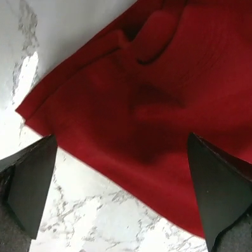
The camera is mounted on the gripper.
(1) Am I to the right of the dark red t-shirt near (231, 66), meaning I should slide left? (Y/N)
Solution: N
(2) tcp to the dark red t-shirt near (231, 66) along the approach axis, how far
Report lengths in m. Digits only.
Solution: 0.032
